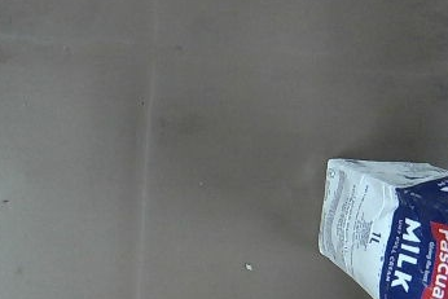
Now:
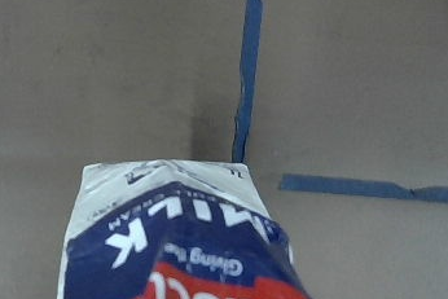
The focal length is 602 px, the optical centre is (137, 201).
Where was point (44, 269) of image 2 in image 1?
[313, 160]
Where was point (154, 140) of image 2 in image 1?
[414, 40]
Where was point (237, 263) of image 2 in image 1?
moved
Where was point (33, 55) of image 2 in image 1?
out of view
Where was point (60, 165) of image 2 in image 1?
[331, 64]
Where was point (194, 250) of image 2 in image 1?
moved
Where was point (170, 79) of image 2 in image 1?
out of view
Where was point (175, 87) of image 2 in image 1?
out of view
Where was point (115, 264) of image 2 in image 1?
moved
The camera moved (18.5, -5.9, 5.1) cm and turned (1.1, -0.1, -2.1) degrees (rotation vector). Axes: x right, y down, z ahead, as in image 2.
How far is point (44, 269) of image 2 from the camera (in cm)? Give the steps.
Match in image 1: (313, 160)
Lens distortion: small
With the camera's turn undone = (313, 160) rotated by (-1.1, 0.1, 2.1) degrees = (315, 178)
Shift in x = 315 - 44 = 271 px
Pixels from centre = 315 - 137 = 178 px
Depth = (focal length * move right - pixels from centre * move ahead) / shift = (602 * 18.5 - 178 * 5.1) / 271 = (11137 - 907.8) / 271 = 10229.2 / 271 = 37.7 cm
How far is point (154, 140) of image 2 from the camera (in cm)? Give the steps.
Match in image 1: (414, 40)
Lens distortion: small
With the camera's turn undone = (414, 40) rotated by (-1.1, 0.1, 2.1) degrees = (419, 62)
Shift in x = 419 - 154 = 265 px
Pixels from centre = 419 - 137 = 282 px
Depth = (focal length * move right - pixels from centre * move ahead) / shift = (602 * 18.5 - 282 * 5.1) / 265 = (11137 - 1438.2) / 265 = 9698.8 / 265 = 36.6 cm
